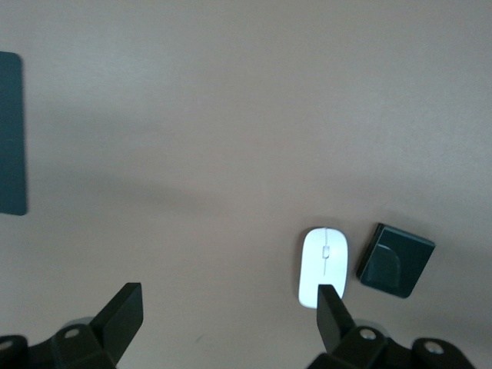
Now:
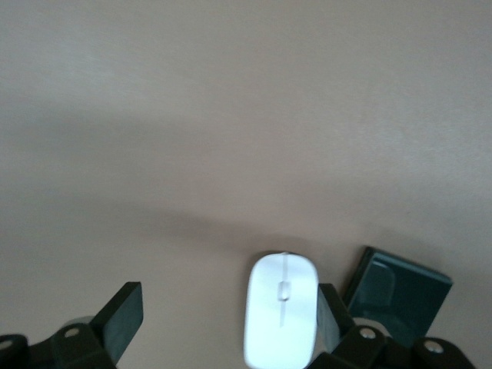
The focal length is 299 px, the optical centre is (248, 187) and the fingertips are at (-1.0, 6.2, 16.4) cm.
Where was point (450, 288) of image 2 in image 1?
[433, 249]
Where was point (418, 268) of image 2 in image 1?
[413, 237]
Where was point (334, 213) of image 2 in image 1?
[358, 201]
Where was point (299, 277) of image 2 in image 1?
[335, 243]
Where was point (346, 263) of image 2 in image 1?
[365, 234]
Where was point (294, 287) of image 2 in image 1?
[332, 250]
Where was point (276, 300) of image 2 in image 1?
[321, 258]
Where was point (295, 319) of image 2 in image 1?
[333, 270]
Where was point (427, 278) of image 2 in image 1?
[419, 243]
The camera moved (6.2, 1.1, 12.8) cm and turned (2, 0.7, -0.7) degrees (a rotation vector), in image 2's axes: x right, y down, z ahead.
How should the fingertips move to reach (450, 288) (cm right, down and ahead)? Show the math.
Match in image 1: (433, 249)
Lens distortion: small
Without the rotation = (433, 249) rotated by (-2, -0.7, 0.7) degrees = (429, 262)
Shift in y = 262 - 288 = -26 px
Pixels from centre = 262 - 187 = 75 px
Depth = (focal length × move down - pixels from centre × move ahead) / shift = (299 × 1.1 - 75 × 12.8) / (-26) = (328.9 - 960) / (-26) = -631.1 / (-26) = 24.3 cm
Right of the camera ≈ 16.6 cm
Down from the camera ≈ 8.3 cm
Offset = (right, down, depth) - fingertips = (16.6, 8.3, 24.3) - (-1.0, 6.2, 16.4) = (17.6, 2.1, 7.9) cm
Between the fingers? no
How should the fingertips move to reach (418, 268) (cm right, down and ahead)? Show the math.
Match in image 1: (413, 237)
Lens distortion: small
Without the rotation = (413, 237) rotated by (-2, -0.7, 0.7) degrees = (409, 249)
Shift in y = 249 - 268 = -19 px
Pixels from centre = 249 - 187 = 62 px
Depth = (focal length × move down - pixels from centre × move ahead) / shift = (299 × 1.1 - 62 × 12.8) / (-19) = (328.9 - 793.6) / (-19) = -464.7 / (-19) = 24.5 cm
Right of the camera ≈ 14.1 cm
Down from the camera ≈ 6.7 cm
Offset = (right, down, depth) - fingertips = (14.1, 6.7, 24.5) - (-1.0, 6.2, 16.4) = (15.1, 0.5, 8.1) cm
Between the fingers? no
